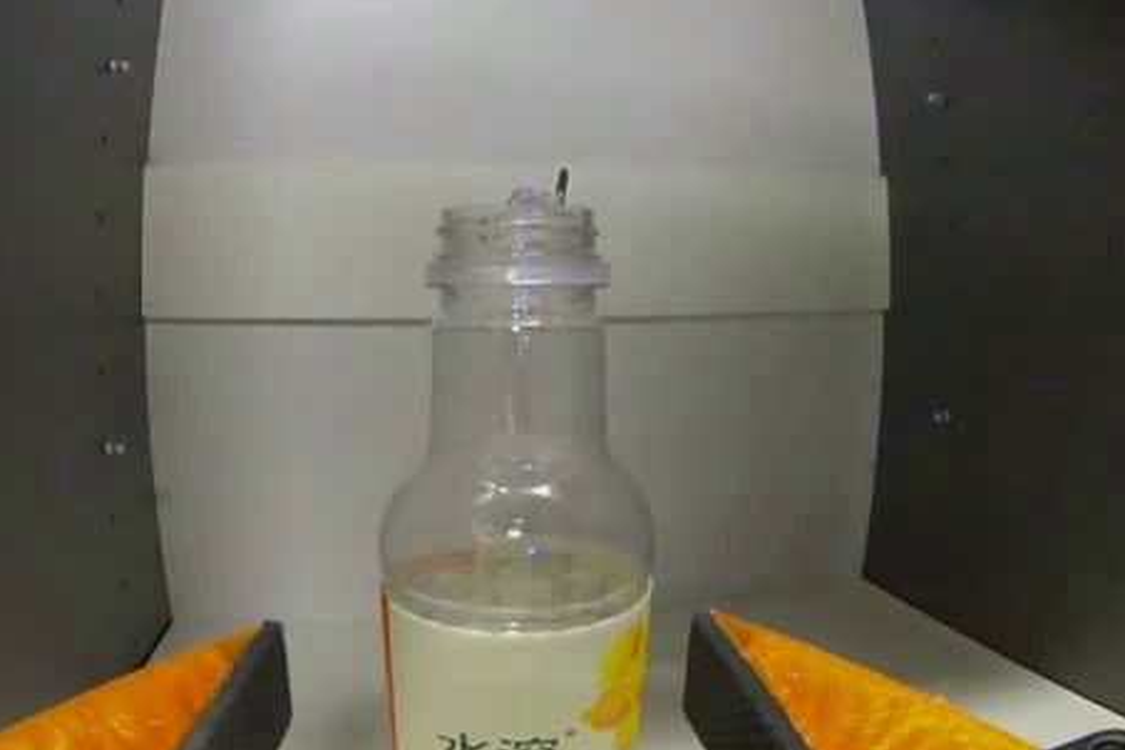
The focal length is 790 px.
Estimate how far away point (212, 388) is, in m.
0.315
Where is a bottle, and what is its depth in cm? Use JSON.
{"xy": [517, 532], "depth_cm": 14.9}
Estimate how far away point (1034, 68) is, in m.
0.239
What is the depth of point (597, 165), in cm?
33.4
